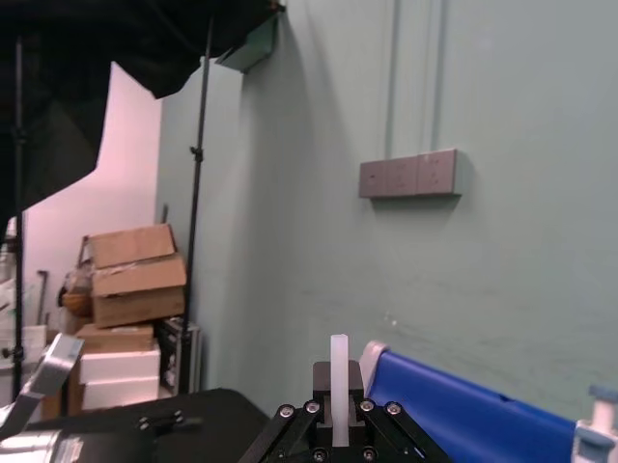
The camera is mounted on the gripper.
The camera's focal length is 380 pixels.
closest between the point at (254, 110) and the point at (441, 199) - The point at (441, 199)
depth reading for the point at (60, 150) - 112.3 centimeters
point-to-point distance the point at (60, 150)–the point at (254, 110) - 66.8 centimeters
